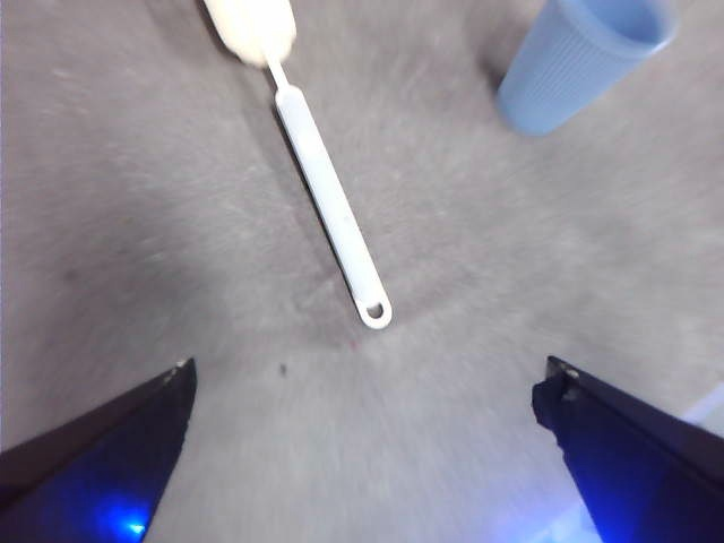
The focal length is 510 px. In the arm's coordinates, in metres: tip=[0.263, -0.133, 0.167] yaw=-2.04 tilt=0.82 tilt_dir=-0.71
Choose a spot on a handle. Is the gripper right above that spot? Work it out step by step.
Handle: pixel (370, 299)
Going straight down, the gripper lands at: (300, 445)
Offset right in the image ≈ 0.037 m
Offset up in the image ≈ 0.082 m
Image right, in the arm's axes = (cos(yaw), sin(yaw)) = (cos(-2.04), sin(-2.04)) = (-0.452, -0.892)
Image up, in the arm's axes = (-sin(yaw), cos(yaw)) = (0.892, -0.452)
Move = offset right × image right + offset up × image up = 0.037 × (-0.452, -0.892) + 0.082 × (0.892, -0.452) = (0.056, -0.070) m
Goal = tip + move = (0.263, -0.133) + (0.056, -0.070) = (0.319, -0.203) m
Length of the move = √(0.056² + (-0.070)²) = 0.090 m
Lined up (within 0.02 m)? 0.090 ≥ 0.02, so no
